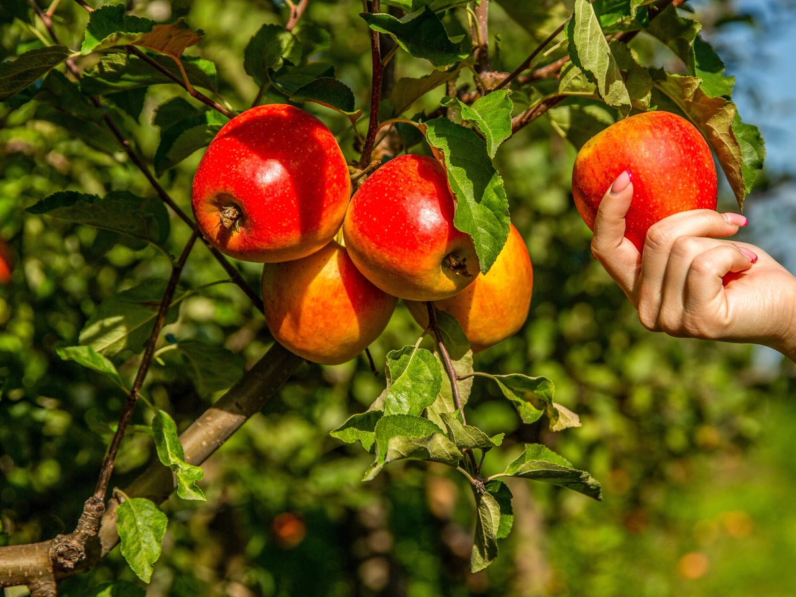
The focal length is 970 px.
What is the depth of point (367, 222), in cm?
44.8
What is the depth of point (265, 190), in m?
0.444
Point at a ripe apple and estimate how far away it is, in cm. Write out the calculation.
Pixel: (271, 185)
Endpoints: (219, 249), (323, 125)
Span in pixels = √((323 - 219)² + (249 - 125)²) = 162 px
Real span ≈ 7.5 cm
Distance from the camera = focal length · real span / span in pixels = 970 · 7.5 / 162 = 44.9 cm
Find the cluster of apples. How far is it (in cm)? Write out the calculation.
Pixel: (377, 235)
Endpoints: (200, 166), (524, 321)
Span in pixels = √((524 - 200)² + (321 - 166)²) = 359 px
Real span ≈ 16.9 cm
Distance from the camera = focal length · real span / span in pixels = 970 · 16.9 / 359 = 45.7 cm
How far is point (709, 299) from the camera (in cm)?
45.5
